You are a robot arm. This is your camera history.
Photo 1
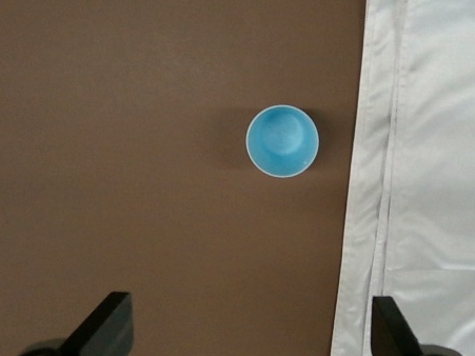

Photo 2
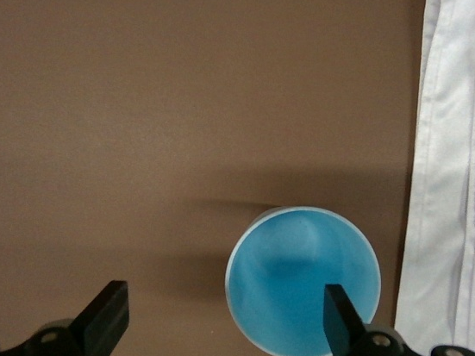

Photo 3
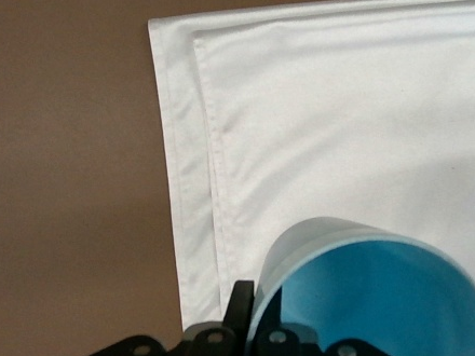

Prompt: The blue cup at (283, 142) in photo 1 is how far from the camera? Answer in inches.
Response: Somewhere near 19.9 in.

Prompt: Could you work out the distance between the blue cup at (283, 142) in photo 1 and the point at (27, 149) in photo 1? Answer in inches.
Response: That's roughly 12.9 in.

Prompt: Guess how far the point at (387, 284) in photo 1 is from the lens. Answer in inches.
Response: 20.8 in or so.

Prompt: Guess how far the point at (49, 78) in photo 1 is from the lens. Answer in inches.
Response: 20.7 in, roughly.

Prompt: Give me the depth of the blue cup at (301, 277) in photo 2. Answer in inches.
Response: I'd say 9.4 in.

